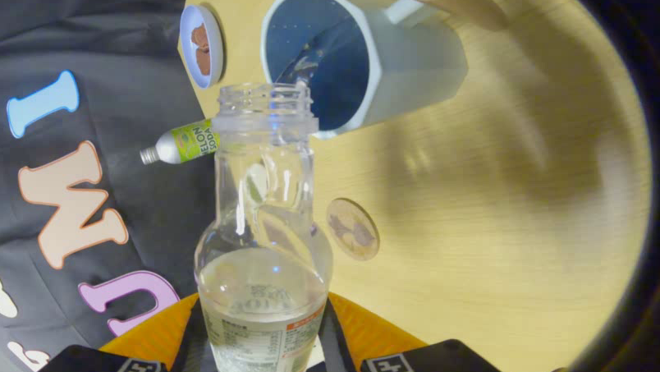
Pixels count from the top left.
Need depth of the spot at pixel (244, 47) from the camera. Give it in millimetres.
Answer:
I'd estimate 343 millimetres.
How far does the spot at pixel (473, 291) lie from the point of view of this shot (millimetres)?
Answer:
Maybe 202 millimetres.
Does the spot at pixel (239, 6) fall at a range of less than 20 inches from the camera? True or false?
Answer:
true
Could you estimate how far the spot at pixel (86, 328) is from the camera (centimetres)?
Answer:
It's roughly 47.4 centimetres from the lens.
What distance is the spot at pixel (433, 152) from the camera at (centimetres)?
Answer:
The camera is 20.1 centimetres from the spot at pixel (433, 152).
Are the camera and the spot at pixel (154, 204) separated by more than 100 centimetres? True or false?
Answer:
false
